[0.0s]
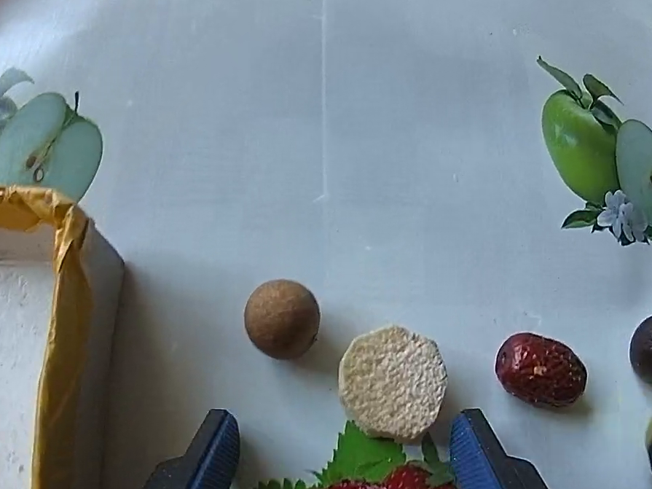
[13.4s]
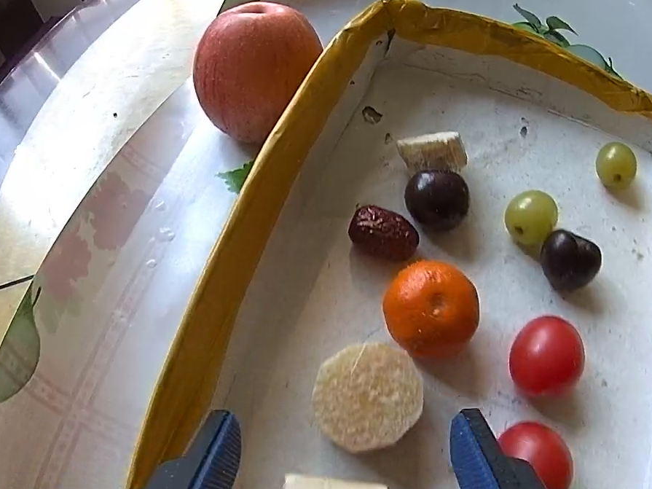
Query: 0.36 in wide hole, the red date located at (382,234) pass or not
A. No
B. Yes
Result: A
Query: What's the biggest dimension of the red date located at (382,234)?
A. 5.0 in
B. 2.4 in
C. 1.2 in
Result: C
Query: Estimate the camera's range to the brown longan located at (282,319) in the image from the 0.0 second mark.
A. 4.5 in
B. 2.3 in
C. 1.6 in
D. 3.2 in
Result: A
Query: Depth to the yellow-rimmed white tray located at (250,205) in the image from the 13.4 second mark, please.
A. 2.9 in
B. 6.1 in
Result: B
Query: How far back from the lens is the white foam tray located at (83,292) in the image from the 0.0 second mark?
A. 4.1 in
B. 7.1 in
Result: A
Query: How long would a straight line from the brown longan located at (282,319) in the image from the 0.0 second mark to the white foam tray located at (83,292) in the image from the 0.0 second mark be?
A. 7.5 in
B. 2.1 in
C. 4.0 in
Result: B
